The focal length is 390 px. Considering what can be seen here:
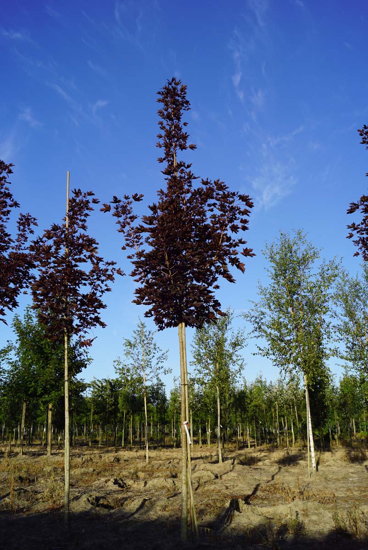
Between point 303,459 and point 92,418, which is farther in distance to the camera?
point 92,418

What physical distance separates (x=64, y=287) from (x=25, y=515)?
8.55 metres

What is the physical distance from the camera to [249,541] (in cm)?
1102

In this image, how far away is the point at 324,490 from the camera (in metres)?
18.4

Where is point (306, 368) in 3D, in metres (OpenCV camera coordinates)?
(7.62, 5.85, 24.22)

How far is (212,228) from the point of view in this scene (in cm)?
1168

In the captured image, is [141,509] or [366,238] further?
[141,509]

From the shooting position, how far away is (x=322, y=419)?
128ft

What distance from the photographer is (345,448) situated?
41.4m

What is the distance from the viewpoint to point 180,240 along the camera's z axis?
11.6 m

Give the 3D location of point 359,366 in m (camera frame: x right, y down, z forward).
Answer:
(11.79, 6.15, 26.09)

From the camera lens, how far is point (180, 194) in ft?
40.1

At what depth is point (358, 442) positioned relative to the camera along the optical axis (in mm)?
49438

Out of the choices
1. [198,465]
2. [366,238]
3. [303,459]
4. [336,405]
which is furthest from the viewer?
[336,405]

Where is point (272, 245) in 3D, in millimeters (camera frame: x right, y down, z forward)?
(6150, -2029, 27047)

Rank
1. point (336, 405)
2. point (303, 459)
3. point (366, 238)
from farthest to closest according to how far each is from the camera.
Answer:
1. point (336, 405)
2. point (303, 459)
3. point (366, 238)

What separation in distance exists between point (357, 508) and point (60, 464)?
20.3m

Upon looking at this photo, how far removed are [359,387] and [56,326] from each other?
24173mm

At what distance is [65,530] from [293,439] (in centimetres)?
4378

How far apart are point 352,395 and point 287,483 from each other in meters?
31.5

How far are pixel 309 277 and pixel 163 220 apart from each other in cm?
1774

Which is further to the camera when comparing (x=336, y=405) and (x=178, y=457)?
(x=336, y=405)

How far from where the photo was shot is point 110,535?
11.8 meters
